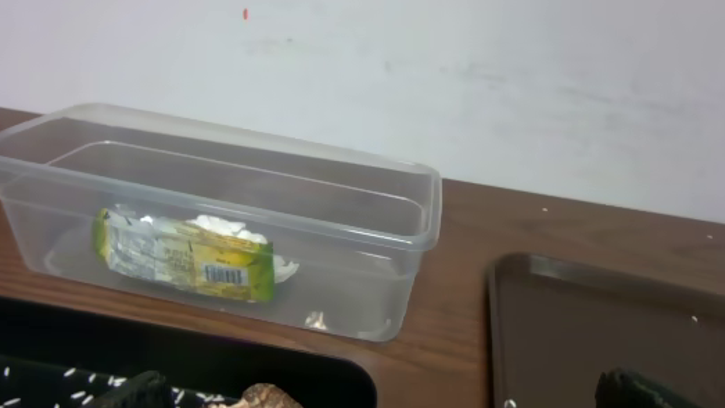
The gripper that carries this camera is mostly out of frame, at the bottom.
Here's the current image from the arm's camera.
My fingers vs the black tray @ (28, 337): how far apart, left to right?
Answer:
Left: 21.9 cm
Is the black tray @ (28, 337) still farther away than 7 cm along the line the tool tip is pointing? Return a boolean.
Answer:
True
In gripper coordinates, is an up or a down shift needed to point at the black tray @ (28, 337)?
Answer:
Down
